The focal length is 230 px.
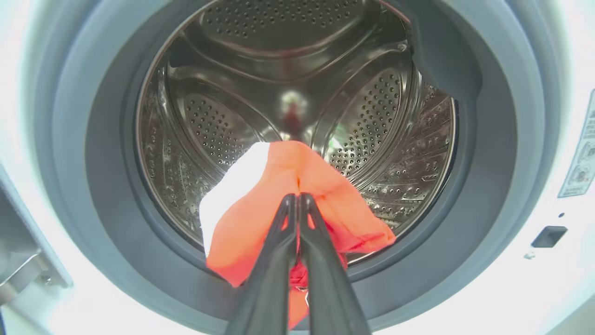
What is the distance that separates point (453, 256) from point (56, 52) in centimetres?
26.9

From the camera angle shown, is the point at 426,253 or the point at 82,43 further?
the point at 426,253

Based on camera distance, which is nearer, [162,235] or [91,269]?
[91,269]

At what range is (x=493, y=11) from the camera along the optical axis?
94 mm

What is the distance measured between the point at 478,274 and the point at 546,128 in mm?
125

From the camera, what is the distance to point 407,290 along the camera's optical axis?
204 millimetres

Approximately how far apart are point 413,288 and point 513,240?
8.7 centimetres

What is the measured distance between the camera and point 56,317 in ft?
0.60

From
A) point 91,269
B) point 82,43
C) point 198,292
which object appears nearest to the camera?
point 82,43

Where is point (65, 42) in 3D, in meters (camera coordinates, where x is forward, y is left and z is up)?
(0.091, 0.099, 0.051)

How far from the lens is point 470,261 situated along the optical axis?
16.7cm

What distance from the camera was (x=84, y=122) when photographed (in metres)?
0.13

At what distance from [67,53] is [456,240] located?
0.26 meters

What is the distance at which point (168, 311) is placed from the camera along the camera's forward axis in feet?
0.67

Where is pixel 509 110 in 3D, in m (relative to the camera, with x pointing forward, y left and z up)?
(0.120, -0.116, 0.028)

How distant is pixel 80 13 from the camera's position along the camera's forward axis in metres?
0.09

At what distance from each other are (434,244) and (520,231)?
59 mm

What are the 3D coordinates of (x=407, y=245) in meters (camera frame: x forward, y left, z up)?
(0.216, -0.106, -0.079)

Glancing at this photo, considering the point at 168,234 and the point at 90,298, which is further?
the point at 168,234

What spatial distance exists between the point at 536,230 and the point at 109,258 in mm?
328

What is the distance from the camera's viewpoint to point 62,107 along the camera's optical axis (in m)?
0.11

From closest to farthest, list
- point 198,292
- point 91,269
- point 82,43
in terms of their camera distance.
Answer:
1. point 82,43
2. point 91,269
3. point 198,292

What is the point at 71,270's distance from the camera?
159 millimetres
